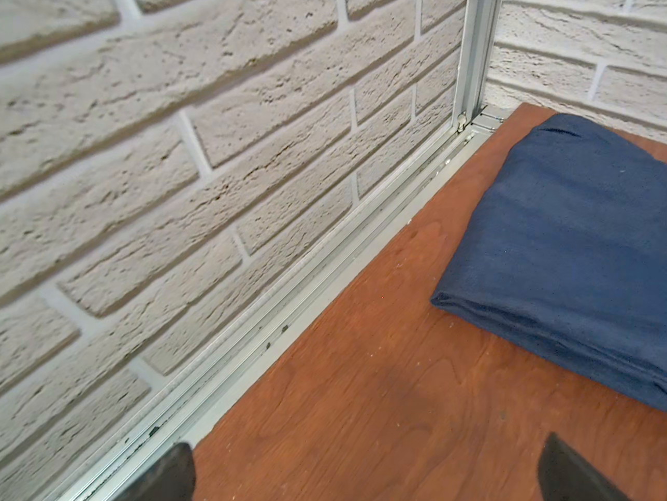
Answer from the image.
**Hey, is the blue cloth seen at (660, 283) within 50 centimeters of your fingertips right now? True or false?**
true

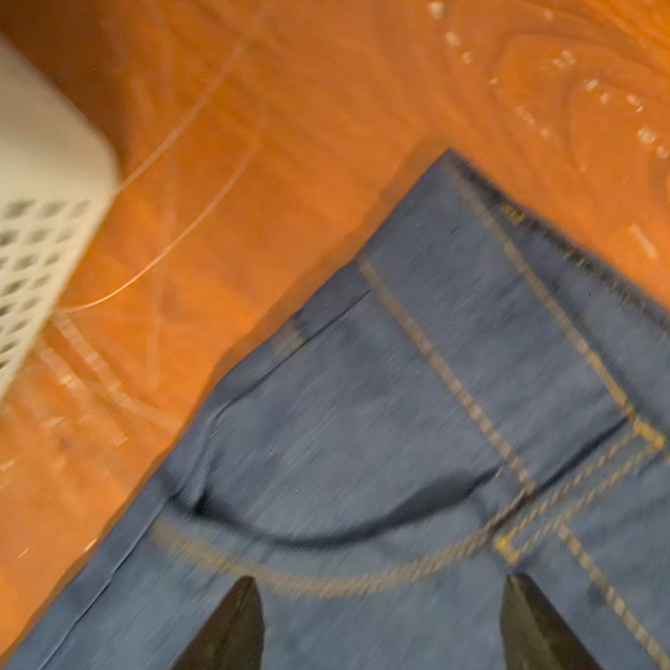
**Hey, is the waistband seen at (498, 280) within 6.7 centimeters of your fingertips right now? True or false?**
false

